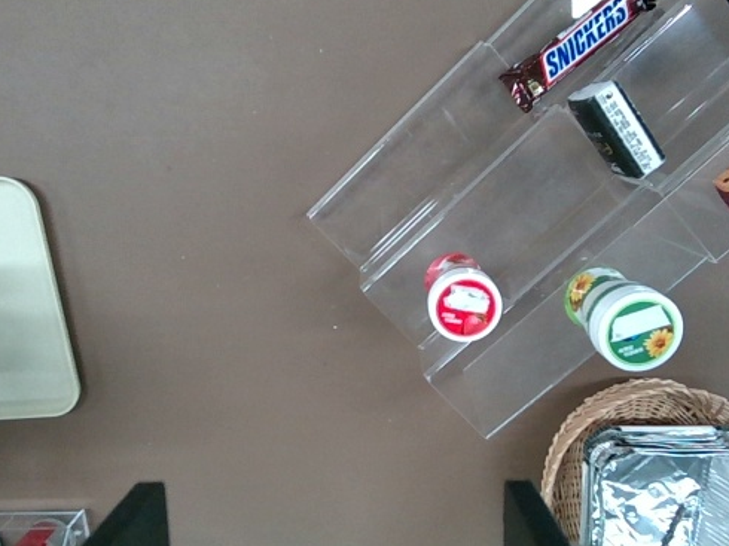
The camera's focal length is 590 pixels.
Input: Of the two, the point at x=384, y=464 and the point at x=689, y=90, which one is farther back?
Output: point at x=384, y=464
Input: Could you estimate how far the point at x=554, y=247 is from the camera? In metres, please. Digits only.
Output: 0.585
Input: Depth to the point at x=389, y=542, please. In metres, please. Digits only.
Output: 0.677
